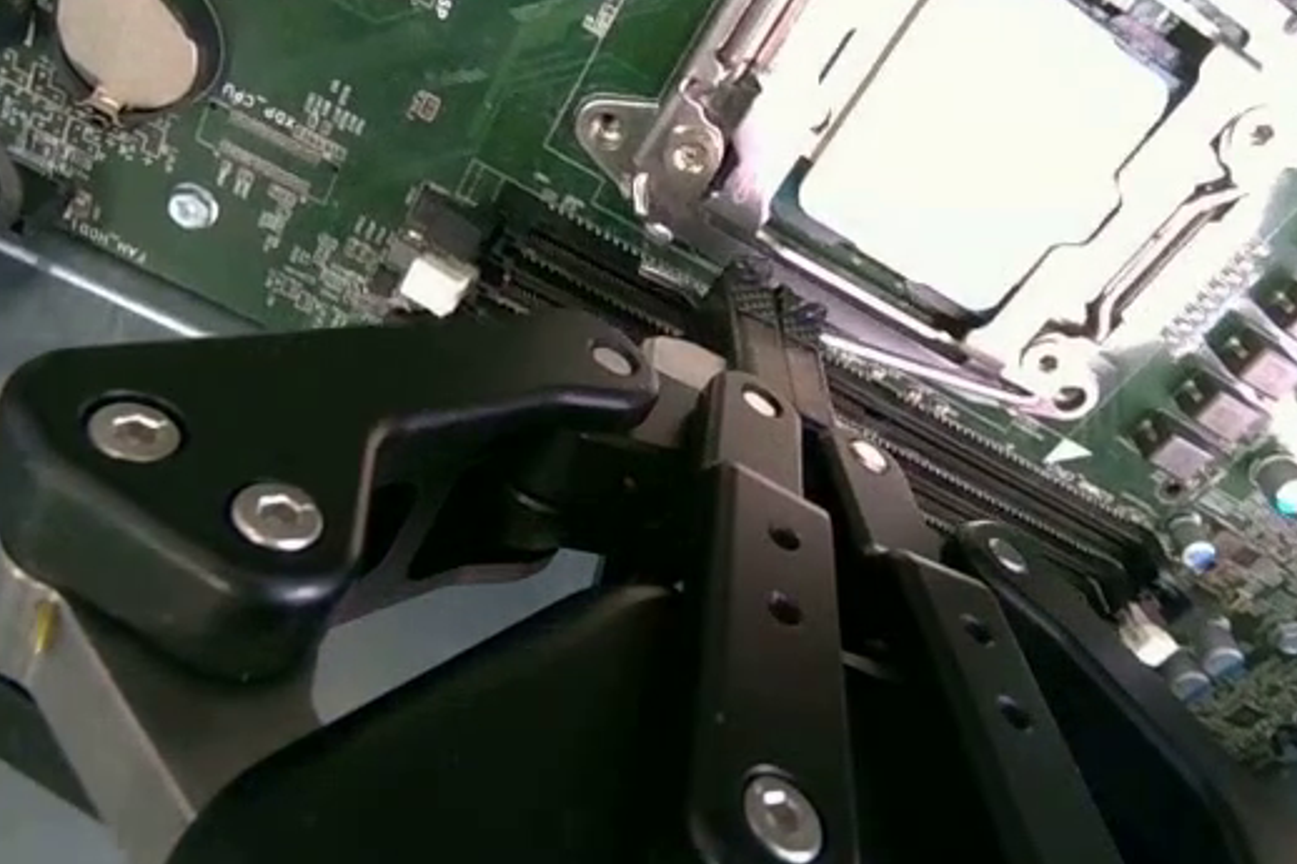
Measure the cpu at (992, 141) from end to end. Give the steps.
Actual size ≈ 4.3 cm
Edge pixels: (900, 272), (1080, 16)
Size in pixels = √((1080 − 900)² + (272 − 16)²) = 313 px
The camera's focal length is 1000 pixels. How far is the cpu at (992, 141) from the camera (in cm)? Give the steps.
Distance = focal length × actual size ÷ size in pixels = 1000 × 4.3 ÷ 313 = 13.7 cm
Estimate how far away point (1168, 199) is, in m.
0.150
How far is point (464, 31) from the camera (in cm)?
14.5
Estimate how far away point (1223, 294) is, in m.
0.164
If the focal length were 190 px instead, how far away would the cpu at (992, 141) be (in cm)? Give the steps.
Distance = focal length × actual size ÷ size in pixels = 190 × 4.3 ÷ 313 = 2.6 cm
